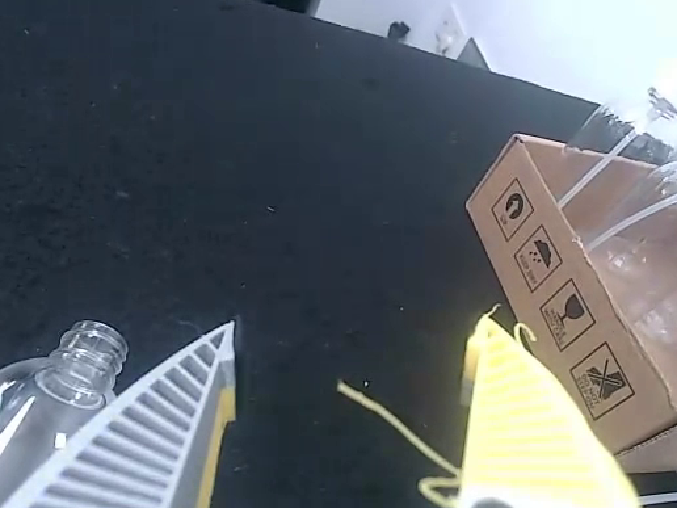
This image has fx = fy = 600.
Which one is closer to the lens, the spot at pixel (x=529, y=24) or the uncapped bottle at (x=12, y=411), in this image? uncapped bottle at (x=12, y=411)
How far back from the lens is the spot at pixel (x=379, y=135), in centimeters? 40.4
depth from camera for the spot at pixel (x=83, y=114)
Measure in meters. 0.311
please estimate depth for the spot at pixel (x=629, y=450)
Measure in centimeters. 26.6
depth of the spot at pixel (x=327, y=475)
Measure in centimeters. 23.6
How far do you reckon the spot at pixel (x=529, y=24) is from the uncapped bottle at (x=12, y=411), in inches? 56.9
